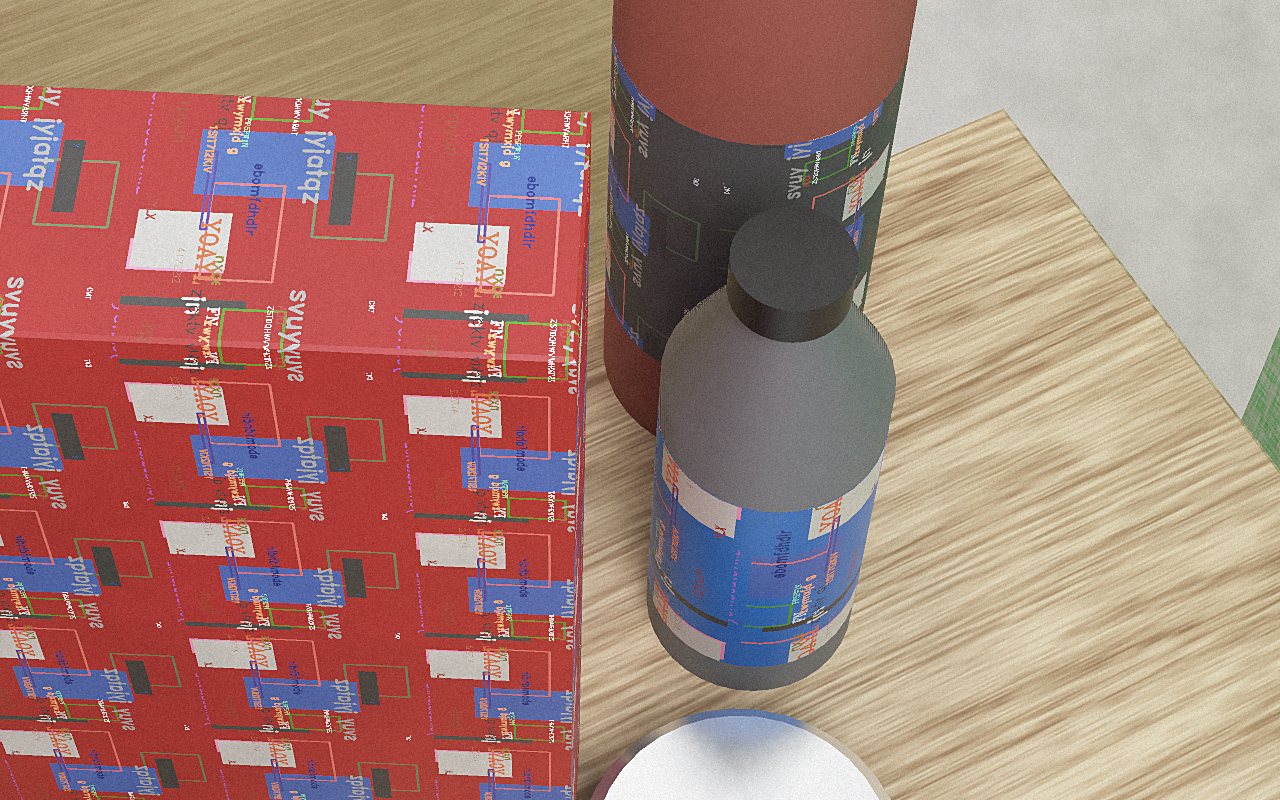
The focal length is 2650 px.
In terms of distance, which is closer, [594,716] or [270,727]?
[270,727]

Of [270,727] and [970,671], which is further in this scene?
[970,671]

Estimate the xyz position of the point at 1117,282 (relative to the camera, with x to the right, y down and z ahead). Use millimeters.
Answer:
(148, -36, 821)

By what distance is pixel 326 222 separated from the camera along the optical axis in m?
0.481

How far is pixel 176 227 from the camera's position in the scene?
0.480 metres

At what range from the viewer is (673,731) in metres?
0.696

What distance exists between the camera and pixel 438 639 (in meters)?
0.559

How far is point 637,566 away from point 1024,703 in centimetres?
11.6

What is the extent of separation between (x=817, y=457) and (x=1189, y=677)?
0.167 m

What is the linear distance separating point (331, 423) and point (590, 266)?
82.5cm

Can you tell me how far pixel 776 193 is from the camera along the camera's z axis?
2.208ft

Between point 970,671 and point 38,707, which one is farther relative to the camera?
point 970,671

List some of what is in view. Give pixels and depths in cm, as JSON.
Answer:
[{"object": "bottle", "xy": [767, 458], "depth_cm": 64.1}]

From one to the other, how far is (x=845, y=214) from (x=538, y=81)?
491 mm

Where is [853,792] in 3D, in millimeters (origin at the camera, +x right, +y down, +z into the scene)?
(55, 102, 688)

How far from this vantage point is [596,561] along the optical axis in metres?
0.763

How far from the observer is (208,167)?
487 mm

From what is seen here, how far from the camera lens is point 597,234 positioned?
1289 millimetres
